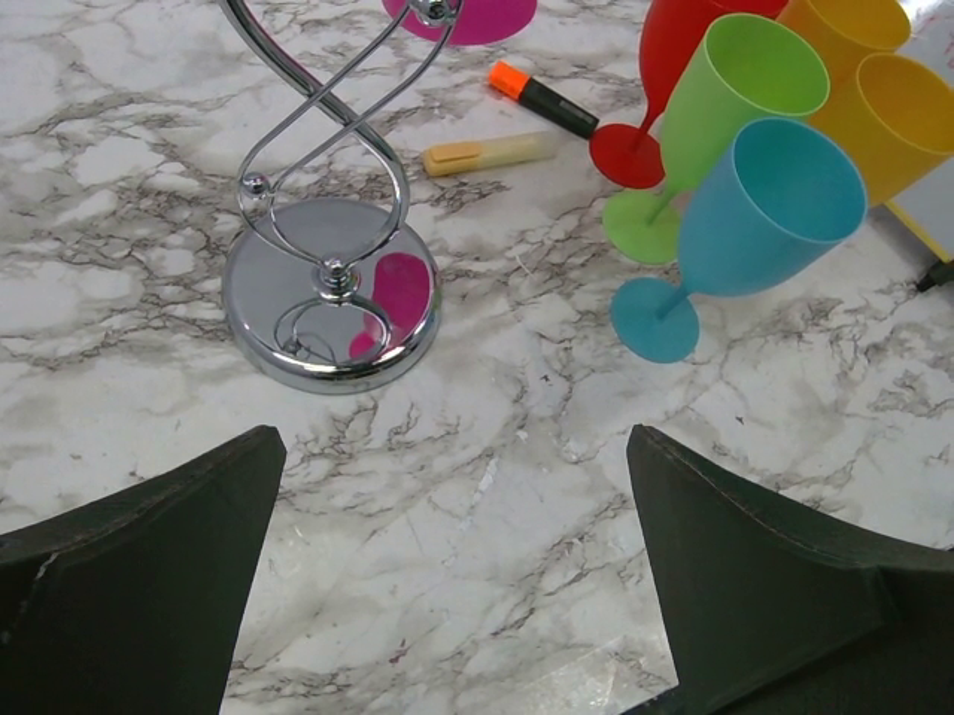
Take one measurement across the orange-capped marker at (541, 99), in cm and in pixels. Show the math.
True size ≈ 10.6 cm
Edge pixels: (492, 69), (593, 132)
Apparent size = √((593 − 492)² + (132 − 69)²) = 119 px
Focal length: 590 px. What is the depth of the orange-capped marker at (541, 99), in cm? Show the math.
Distance = focal length × true size ÷ apparent size = 590 × 10.6 ÷ 119 = 52.6 cm
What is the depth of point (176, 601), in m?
0.10
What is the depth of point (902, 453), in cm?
45.7
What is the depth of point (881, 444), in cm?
45.7
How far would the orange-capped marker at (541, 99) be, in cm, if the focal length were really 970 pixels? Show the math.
Distance = focal length × true size ÷ apparent size = 970 × 10.6 ÷ 119 = 86.4 cm
